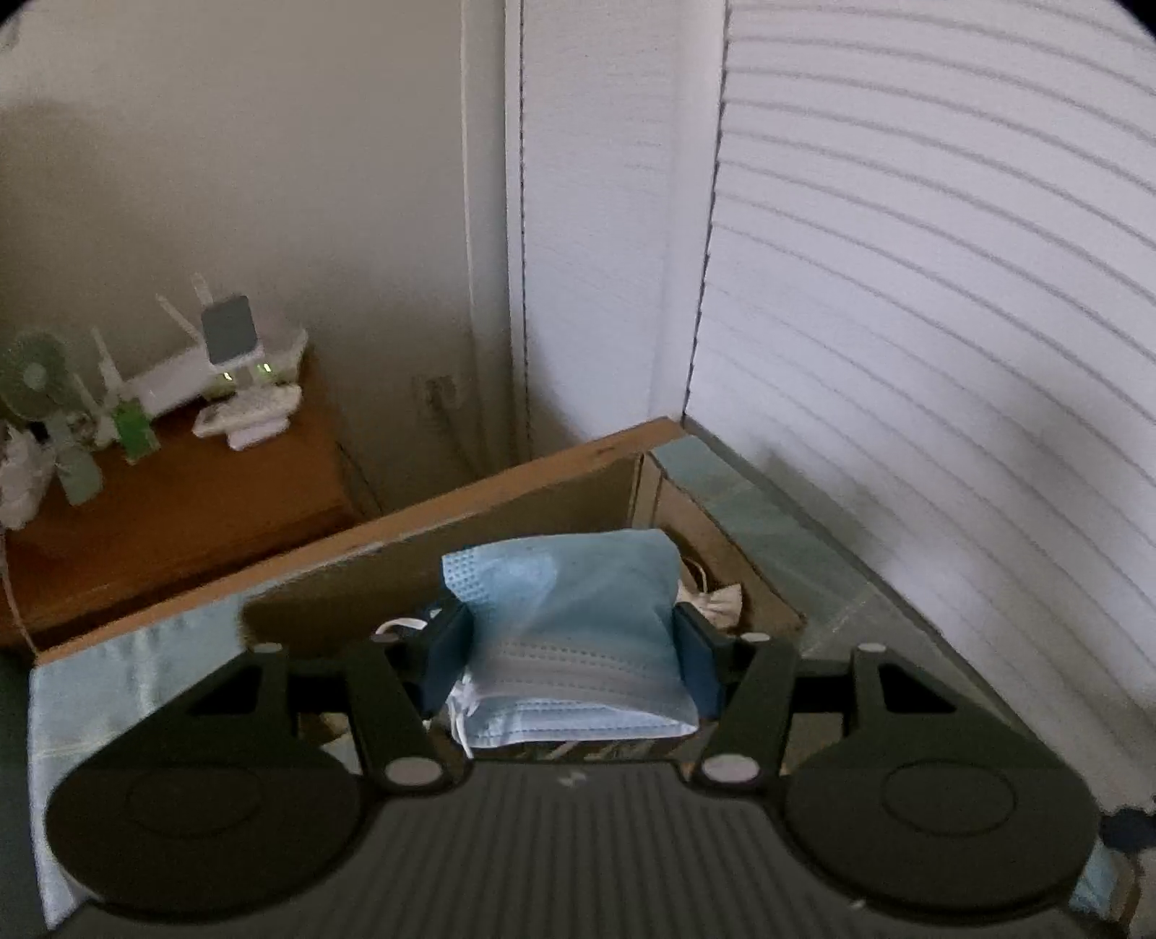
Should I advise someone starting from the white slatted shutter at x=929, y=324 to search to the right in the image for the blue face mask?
no
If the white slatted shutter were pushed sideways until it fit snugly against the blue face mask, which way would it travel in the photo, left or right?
left
